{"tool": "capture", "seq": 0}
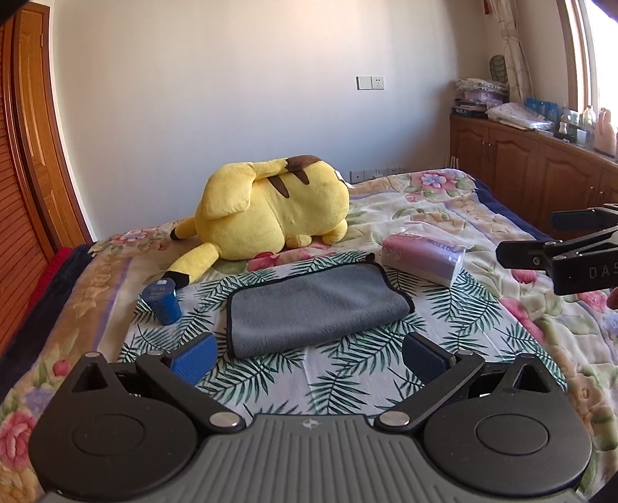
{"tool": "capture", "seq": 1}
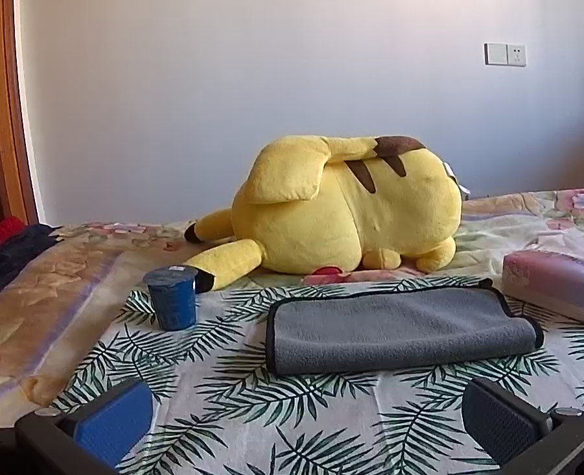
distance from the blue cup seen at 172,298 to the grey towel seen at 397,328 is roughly 259 mm
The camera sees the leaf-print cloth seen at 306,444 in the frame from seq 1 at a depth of 355 mm.
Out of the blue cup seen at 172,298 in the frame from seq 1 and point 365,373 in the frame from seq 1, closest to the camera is point 365,373 in the frame from seq 1.
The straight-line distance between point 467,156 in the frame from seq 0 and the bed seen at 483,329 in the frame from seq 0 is 1545 mm.
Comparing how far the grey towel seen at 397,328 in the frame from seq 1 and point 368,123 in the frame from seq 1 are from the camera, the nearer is the grey towel seen at 397,328 in the frame from seq 1.
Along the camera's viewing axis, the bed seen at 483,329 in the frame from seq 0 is 386 mm out.
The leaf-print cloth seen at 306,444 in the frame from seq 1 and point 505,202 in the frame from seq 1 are 834 mm apart.
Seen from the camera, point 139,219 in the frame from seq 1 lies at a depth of 1833 mm.
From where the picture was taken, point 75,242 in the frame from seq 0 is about 1265 mm away.
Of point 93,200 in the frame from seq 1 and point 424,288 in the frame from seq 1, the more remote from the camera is point 93,200 in the frame from seq 1.
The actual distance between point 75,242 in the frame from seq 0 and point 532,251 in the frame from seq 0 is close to 1905 mm.
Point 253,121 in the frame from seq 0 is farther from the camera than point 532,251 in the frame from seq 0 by 1265 mm.
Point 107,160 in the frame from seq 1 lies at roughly 1765 mm from the camera.
